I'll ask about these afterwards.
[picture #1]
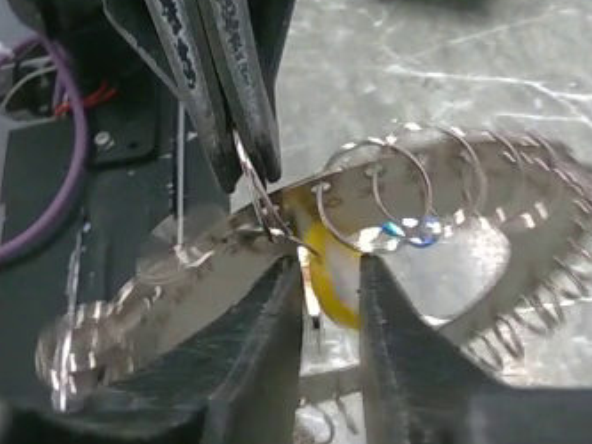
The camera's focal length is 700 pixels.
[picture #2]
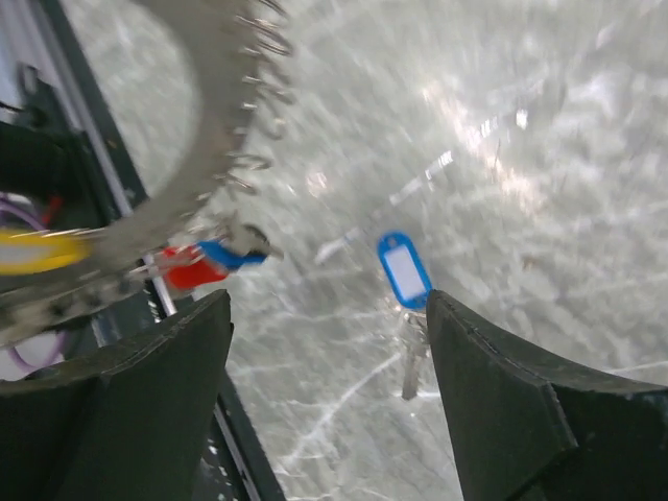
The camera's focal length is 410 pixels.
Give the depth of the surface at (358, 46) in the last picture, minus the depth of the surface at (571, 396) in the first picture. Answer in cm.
24.4
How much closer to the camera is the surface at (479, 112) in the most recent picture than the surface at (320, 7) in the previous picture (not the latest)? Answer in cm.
30.6
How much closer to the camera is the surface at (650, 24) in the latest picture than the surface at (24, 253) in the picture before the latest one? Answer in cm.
27.3
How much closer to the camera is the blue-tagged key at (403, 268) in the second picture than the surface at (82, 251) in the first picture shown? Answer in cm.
22.5
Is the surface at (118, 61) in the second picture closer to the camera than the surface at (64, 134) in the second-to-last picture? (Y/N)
Y
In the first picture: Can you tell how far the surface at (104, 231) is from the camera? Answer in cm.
47.7
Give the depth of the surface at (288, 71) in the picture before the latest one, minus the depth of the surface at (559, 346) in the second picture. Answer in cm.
30.9
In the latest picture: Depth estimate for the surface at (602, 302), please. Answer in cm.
20.3
